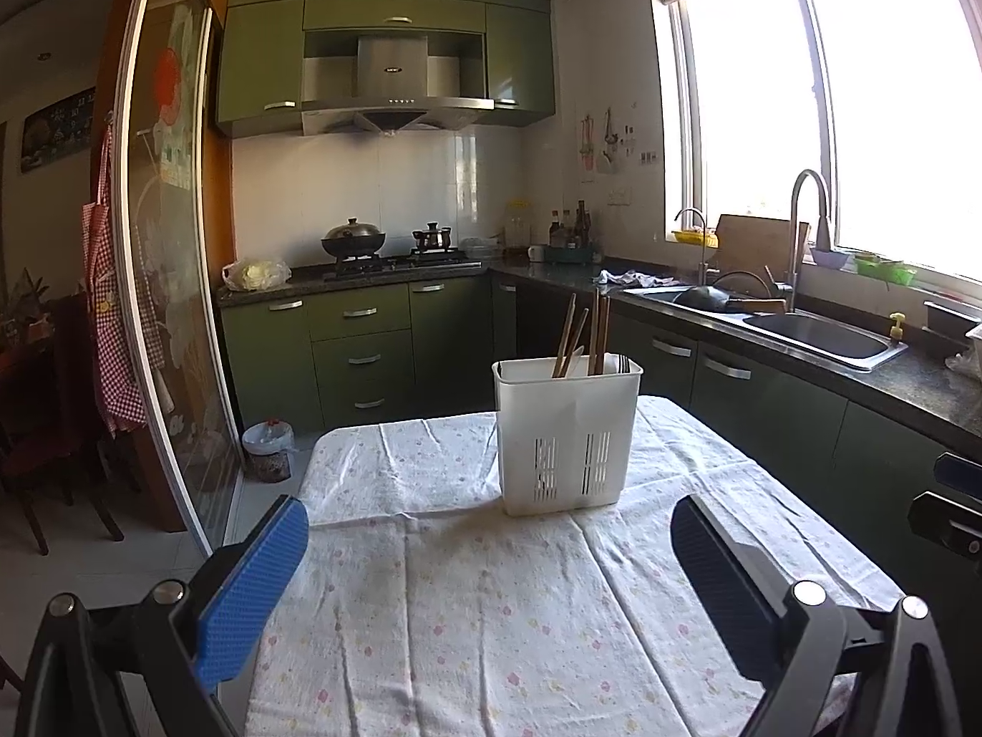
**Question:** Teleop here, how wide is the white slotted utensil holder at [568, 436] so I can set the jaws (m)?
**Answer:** ~0.138 m

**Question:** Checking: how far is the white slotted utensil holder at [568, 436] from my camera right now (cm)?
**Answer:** ~43.0 cm

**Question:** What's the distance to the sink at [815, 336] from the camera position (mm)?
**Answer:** ~992 mm

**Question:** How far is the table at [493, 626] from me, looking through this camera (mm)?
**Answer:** ~320 mm

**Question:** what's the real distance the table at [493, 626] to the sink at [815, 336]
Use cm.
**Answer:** ~118.3 cm

